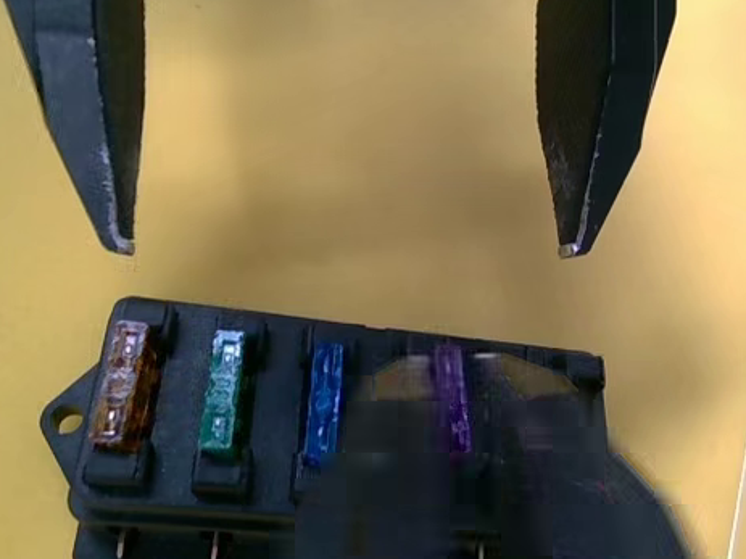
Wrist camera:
Suppose another picture is butted against this photo's right edge. Is the red fuse located at (120, 427) nearer that shared border than the opposite edge?
a) no
b) yes
a
If you covered the half of the photo that does show the red fuse located at (120, 427), which half would stay visible, left or right?
a) right
b) left
a
To tow the green fuse located at (216, 440) closer to the centre of the photo, which side of it should the rope be tied to, right or left?
a) left
b) right
b
